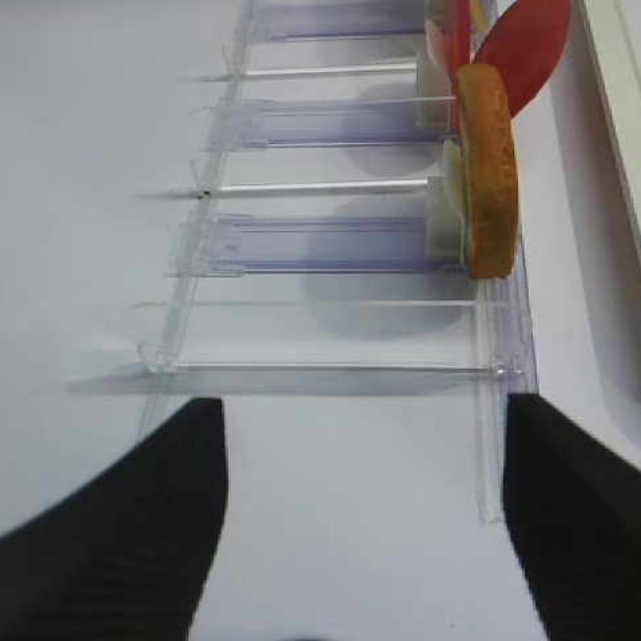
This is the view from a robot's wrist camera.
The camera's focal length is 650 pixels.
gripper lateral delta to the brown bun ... right by 52 millimetres
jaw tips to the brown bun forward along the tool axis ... 156 millimetres
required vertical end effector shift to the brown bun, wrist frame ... up by 16 millimetres
